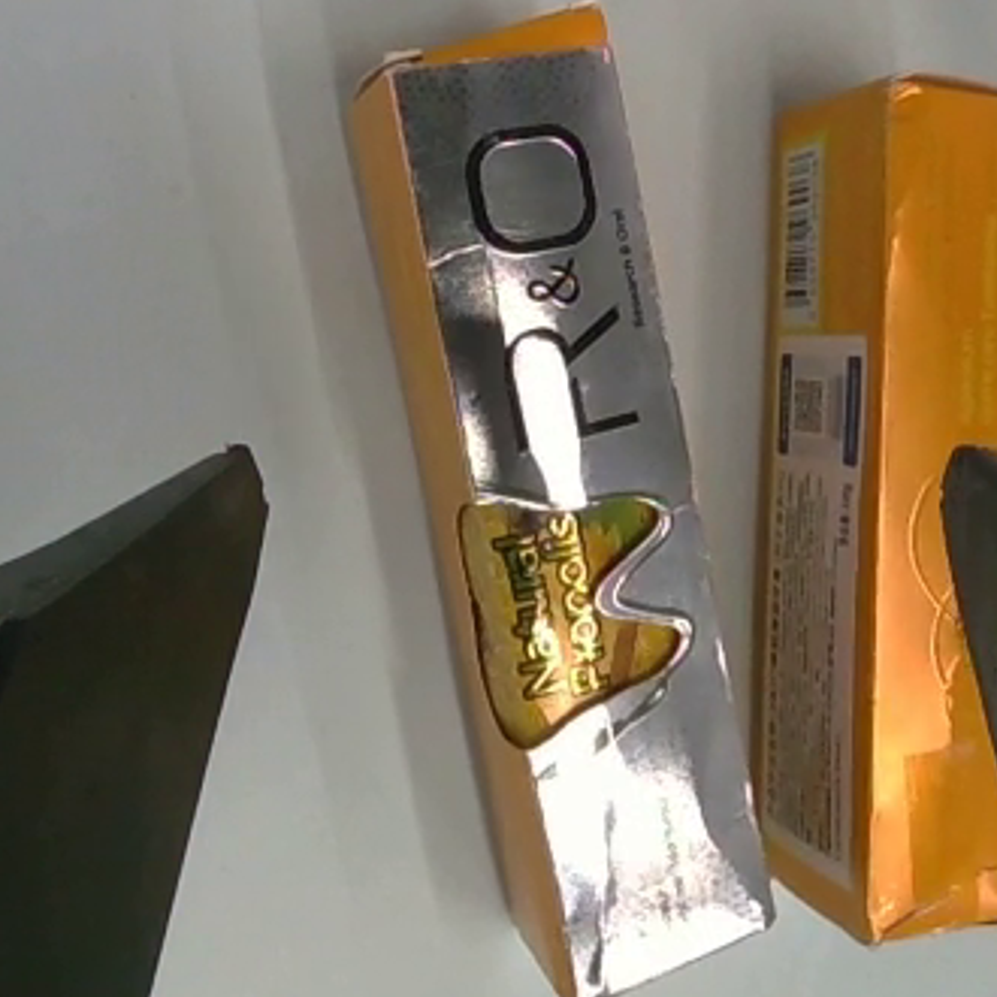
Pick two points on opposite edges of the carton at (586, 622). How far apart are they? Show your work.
Actual size ≈ 18.8 cm
Edge pixels: (471, 44), (657, 974)
Apparent size = √((657 - 471)² + (974 - 44)²) = 948 px
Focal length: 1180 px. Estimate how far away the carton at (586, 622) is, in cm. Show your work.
Depth = focal length · actual size / apparent size = 1180 · 18.8 / 948 = 23.4 cm
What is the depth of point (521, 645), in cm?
22.8
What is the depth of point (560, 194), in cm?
22.9
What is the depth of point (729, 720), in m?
0.24
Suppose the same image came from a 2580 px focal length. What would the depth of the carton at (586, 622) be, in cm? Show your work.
Depth = focal length · actual size / apparent size = 2580 · 18.8 / 948 = 51.2 cm
